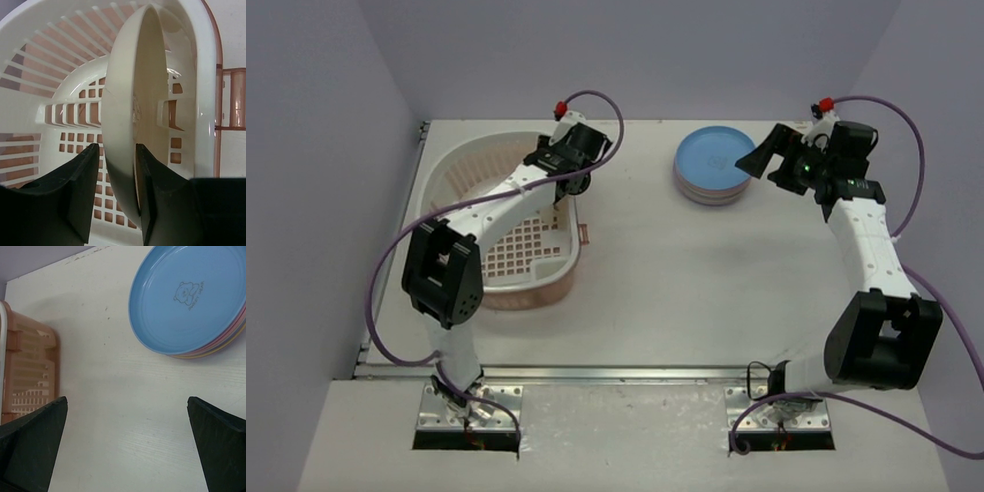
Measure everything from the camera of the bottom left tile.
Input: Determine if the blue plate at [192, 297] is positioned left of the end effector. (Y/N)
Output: N
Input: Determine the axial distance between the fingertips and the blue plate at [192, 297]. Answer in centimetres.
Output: Roughly 20 centimeters ahead of the tips.
